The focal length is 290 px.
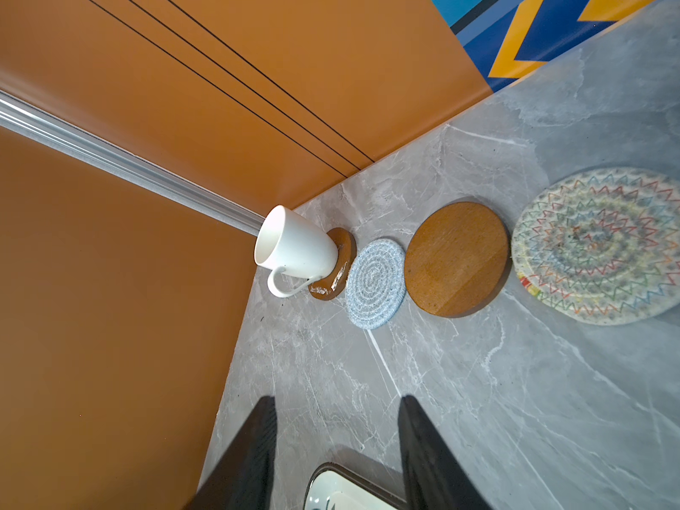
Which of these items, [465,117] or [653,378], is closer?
[653,378]

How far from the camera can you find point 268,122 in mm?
457

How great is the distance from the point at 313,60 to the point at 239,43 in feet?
0.301

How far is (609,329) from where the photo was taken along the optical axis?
183 millimetres

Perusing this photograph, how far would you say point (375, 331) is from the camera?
337 millimetres

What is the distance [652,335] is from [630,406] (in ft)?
0.133

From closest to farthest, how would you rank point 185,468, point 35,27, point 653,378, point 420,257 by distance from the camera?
point 653,378 < point 420,257 < point 35,27 < point 185,468

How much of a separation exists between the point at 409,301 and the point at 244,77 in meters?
0.354

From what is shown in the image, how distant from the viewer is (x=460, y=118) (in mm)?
345

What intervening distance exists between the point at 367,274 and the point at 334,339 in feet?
0.317

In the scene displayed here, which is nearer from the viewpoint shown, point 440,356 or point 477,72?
point 440,356

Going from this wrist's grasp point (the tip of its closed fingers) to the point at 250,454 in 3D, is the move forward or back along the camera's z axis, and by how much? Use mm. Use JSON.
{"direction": "back", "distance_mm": 27}

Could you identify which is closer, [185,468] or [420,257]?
[420,257]

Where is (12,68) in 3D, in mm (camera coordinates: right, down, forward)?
(-521, -279, 449)

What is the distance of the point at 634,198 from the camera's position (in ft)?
0.615

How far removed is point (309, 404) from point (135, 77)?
1.675 ft

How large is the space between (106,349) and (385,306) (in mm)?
551

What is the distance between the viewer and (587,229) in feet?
0.666

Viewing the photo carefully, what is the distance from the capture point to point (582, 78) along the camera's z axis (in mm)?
246

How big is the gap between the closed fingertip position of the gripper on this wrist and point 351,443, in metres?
0.260

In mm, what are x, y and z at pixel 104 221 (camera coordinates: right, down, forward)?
(-482, -66, 587)

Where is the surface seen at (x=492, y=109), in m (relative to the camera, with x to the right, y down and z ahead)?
(0.168, -0.150, 0.310)

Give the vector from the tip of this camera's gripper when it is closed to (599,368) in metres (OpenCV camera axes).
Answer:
(0.165, 0.019, 0.086)

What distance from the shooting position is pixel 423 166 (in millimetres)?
366

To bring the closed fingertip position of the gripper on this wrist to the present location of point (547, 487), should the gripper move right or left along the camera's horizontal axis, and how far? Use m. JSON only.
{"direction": "right", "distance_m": 0.131}

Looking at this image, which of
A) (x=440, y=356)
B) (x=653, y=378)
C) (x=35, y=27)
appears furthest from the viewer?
(x=35, y=27)

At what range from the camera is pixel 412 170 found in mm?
382
